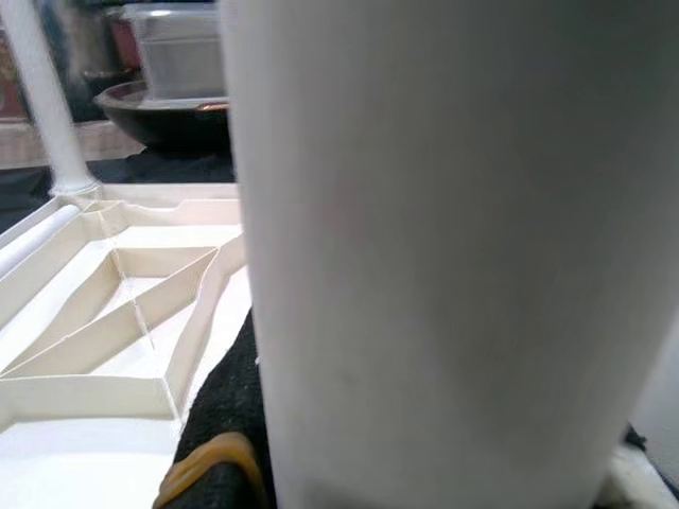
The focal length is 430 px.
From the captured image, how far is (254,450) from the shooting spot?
66 mm

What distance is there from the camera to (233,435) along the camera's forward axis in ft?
0.212

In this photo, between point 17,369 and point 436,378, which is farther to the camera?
point 17,369

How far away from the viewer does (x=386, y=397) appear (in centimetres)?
5.6

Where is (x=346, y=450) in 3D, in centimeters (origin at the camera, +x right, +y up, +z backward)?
(0.1, -2.9, -6.1)

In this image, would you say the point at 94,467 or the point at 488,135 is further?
the point at 94,467

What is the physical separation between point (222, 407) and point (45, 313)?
35.5 centimetres

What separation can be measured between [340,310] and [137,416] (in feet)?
0.802

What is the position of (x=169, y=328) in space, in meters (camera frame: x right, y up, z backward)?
(-0.126, -0.058, -0.314)

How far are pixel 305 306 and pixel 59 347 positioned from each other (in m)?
0.282

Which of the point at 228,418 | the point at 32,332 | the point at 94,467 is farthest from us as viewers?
the point at 32,332

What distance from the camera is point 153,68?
26.69 inches

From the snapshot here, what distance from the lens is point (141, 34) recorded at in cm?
65.3

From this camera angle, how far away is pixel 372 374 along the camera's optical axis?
0.056 m

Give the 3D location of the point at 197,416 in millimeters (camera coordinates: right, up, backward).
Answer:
(-23, -26, -68)

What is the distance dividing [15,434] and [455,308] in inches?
11.67

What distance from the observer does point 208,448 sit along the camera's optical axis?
62mm

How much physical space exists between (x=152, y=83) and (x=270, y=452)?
2.451ft

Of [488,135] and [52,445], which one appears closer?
[488,135]

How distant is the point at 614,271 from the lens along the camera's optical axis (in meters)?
0.050

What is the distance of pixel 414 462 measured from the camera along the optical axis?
60 mm

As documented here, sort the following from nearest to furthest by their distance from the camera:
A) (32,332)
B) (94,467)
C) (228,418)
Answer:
(228,418)
(94,467)
(32,332)

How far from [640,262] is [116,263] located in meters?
0.400
